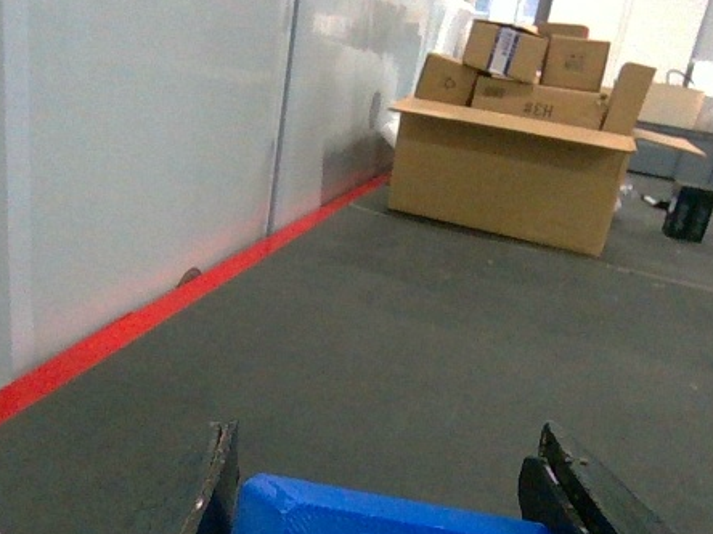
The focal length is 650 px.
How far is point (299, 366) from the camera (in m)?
0.714
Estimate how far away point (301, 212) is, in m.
1.322
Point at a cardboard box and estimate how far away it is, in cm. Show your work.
Pixel: (575, 63)
Edge pixels: (546, 59), (604, 67)
Size in the image = √((604 - 546)² + (67 - 59)²) = 59 px
Physical size ≈ 11.6 cm
Depth = focal length × physical size / size in the image = 650 × 11.6 / 59 = 127.8 cm
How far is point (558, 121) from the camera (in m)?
1.301
